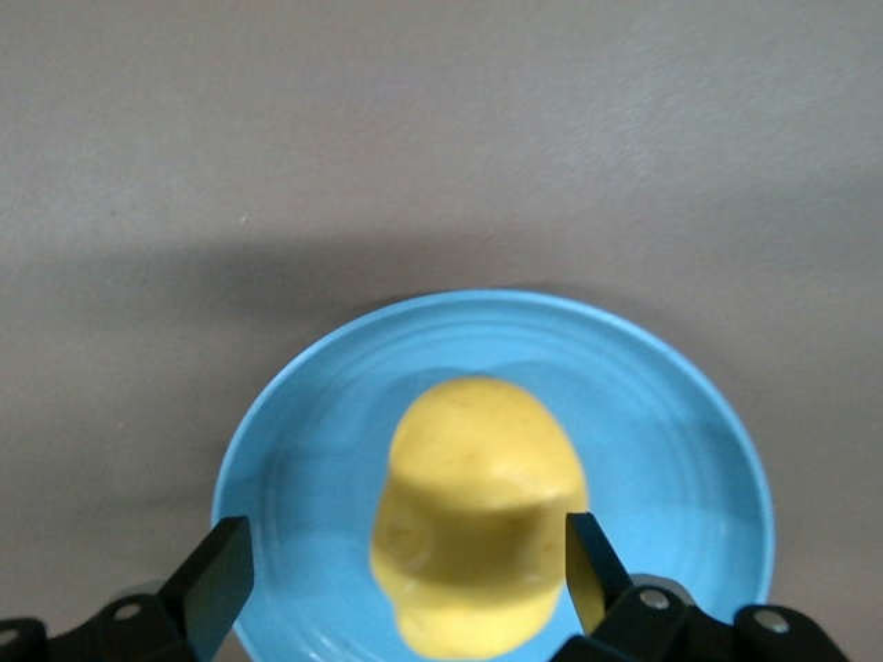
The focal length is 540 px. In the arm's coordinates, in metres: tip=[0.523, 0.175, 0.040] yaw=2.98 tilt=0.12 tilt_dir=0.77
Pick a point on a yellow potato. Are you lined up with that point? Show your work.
Yellow potato: pixel (486, 479)
Spot straight below the gripper: (411, 519)
Gap right in the picture: about 0.023 m
Gap up in the picture: about 0.013 m
Picture right, in the arm's axes = (cos(yaw), sin(yaw)) = (cos(2.98), sin(2.98)) = (-0.987, 0.161)
Picture up, in the arm's axes = (-sin(yaw), cos(yaw)) = (-0.161, -0.987)
Move = gap right * picture right + gap up * picture up = 0.023 * (-0.987, 0.161) + 0.013 * (-0.161, -0.987) = (-0.025, -0.009) m
Target = tip + move = (0.523, 0.175) + (-0.025, -0.009) = (0.498, 0.166) m
Length of the move = sqrt((-0.025)^2 + (-0.009)^2) = 0.027 m
Lined up (within 0.02 m)? 0.027 >= 0.02, so no
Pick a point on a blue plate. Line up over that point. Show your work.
Blue plate: pixel (679, 490)
Spot straight below the gripper: (411, 519)
Gap right in the picture: about 0.094 m
Gap up in the picture: about -0.005 m (as if seen from straight overhead; perspective puts the point's pixel above the landing spot)
Picture right, in the arm's axes = (cos(yaw), sin(yaw)) = (cos(2.98), sin(2.98)) = (-0.987, 0.161)
Picture up, in the arm's axes = (-sin(yaw), cos(yaw)) = (-0.161, -0.987)
Move = gap right * picture right + gap up * picture up = 0.094 * (-0.987, 0.161) + (-0.005) * (-0.161, -0.987) = (-0.092, 0.020) m
Target = tip + move = (0.523, 0.175) + (-0.092, 0.020) = (0.431, 0.195) m
Length of the move = sqrt((-0.092)^2 + 0.020^2) = 0.094 m
Lined up to begin with (within 0.02 m)? 0.094 >= 0.02, so no
